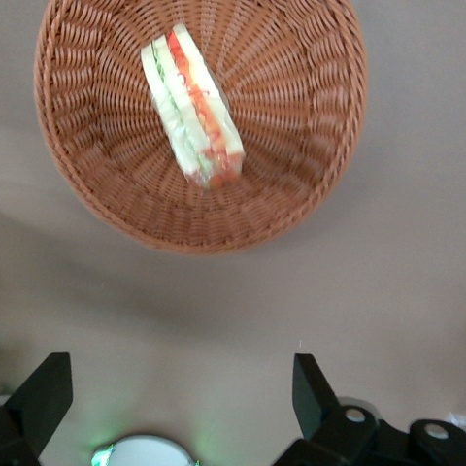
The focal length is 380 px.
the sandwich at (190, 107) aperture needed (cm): 5.2
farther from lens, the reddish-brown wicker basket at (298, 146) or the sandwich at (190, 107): reddish-brown wicker basket
